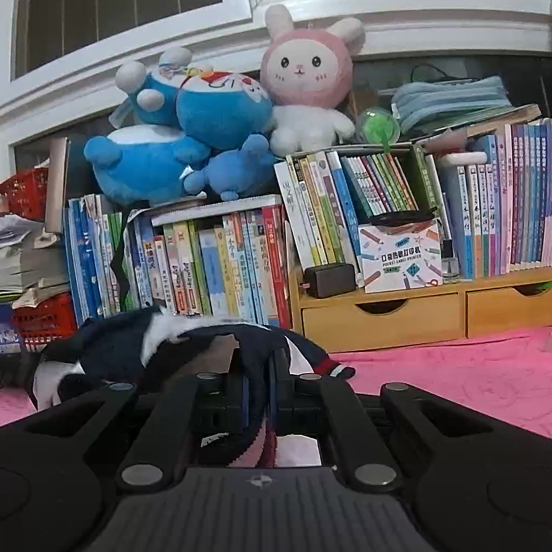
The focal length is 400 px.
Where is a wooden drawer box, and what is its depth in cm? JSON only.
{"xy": [336, 326], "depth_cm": 54.6}
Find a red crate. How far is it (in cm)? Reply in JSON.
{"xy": [23, 190], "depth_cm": 60.6}
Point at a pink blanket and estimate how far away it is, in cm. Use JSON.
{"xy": [548, 386], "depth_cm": 34.5}
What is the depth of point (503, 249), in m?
0.513
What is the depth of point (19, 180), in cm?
60.5
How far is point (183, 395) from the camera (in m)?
0.087
